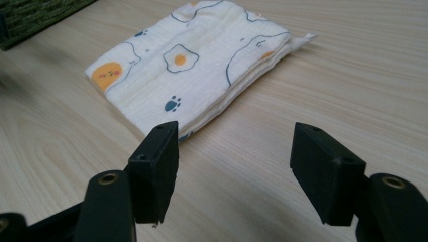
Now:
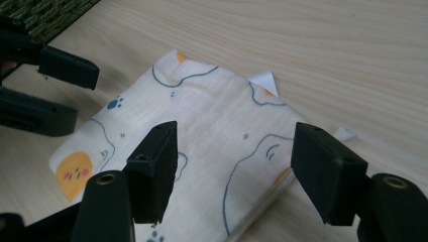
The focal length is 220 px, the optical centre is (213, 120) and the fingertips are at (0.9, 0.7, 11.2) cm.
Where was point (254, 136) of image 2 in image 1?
[248, 38]
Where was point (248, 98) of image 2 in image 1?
[244, 19]
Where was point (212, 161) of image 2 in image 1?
[217, 56]
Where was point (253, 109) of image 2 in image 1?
[247, 25]
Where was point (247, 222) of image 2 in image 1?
[245, 79]
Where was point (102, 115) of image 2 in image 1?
[131, 40]
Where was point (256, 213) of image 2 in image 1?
[250, 76]
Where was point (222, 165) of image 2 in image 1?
[225, 56]
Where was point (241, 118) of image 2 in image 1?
[239, 30]
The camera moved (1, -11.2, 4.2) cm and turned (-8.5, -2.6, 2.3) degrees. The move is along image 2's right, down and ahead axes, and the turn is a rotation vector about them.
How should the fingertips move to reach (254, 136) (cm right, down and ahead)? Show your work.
Same point in image 1: (248, 38)
Lens distortion: small
Corrected for the turn = (248, 38) rotated by (8.5, 2.6, -2.3) degrees = (257, -4)
Shift in y = -4 - 136 = -140 px
Pixels from centre = -4 - 120 = -124 px
Depth = (focal length * move down - pixels from centre * move ahead) / shift = (220 * (-11.2) - (-124) * 4.2) / (-140) = (-2464 - (-520.8)) / (-140) = -1943.2 / (-140) = 13.9 cm
Right of the camera = (x - centre x) * depth / focal length = (254 - 213) * 13.9 / 220 = 2.6 cm
Down from the camera = (y - centre y) * depth / focal length = (136 - 120) * 13.9 / 220 = 1.0 cm
Offset = (right, down, depth) - fingertips = (2.6, 1.0, 13.9) - (0.9, 0.7, 11.2) = (1.7, 0.3, 2.7) cm
Between the fingers? no
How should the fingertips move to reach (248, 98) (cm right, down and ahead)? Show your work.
Same point in image 1: (244, 19)
Lens distortion: small
Corrected for the turn = (244, 19) rotated by (8.5, 2.6, -2.3) degrees = (252, -26)
Shift in y = -26 - 98 = -124 px
Pixels from centre = -26 - 120 = -146 px
Depth = (focal length * move down - pixels from centre * move ahead) / shift = (220 * (-11.2) - (-146) * 4.2) / (-124) = (-2464 - (-613.2)) / (-124) = -1850.8 / (-124) = 14.9 cm
Right of the camera = (x - centre x) * depth / focal length = (248 - 213) * 14.9 / 220 = 2.4 cm
Down from the camera = (y - centre y) * depth / focal length = (98 - 120) * 14.9 / 220 = -1.5 cm
Offset = (right, down, depth) - fingertips = (2.4, -1.5, 14.9) - (0.9, 0.7, 11.2) = (1.5, -2.2, 3.7) cm
Between the fingers? no
